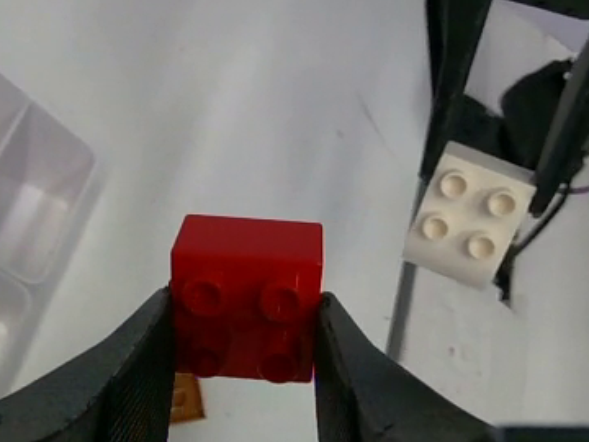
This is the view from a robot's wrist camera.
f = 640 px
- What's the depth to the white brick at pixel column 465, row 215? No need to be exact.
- The camera is 21 cm from the white brick at pixel column 465, row 215.
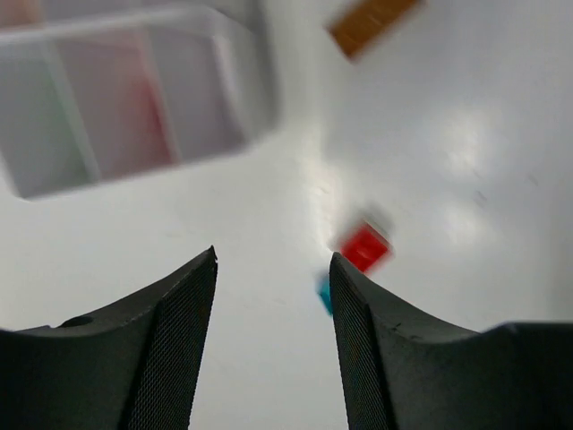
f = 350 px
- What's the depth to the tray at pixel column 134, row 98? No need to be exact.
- The camera is 28 cm from the tray at pixel column 134, row 98.
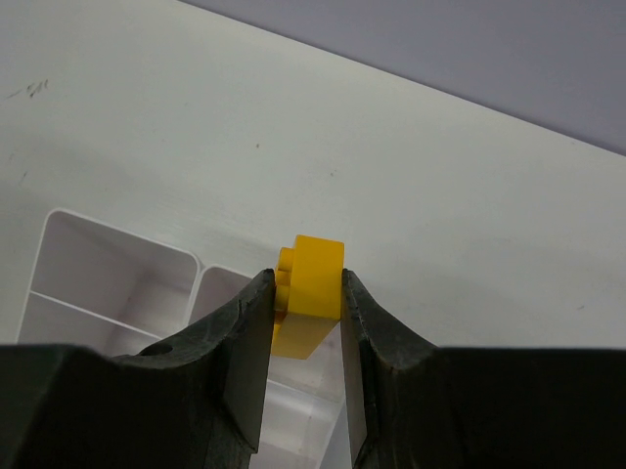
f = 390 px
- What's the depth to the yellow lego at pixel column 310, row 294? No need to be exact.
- The camera is 14 cm from the yellow lego at pixel column 310, row 294.
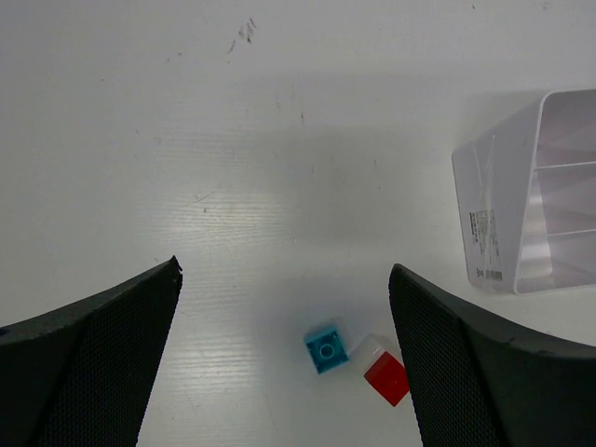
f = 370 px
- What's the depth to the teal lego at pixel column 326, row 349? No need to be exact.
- The camera is 34 cm from the teal lego at pixel column 326, row 349.
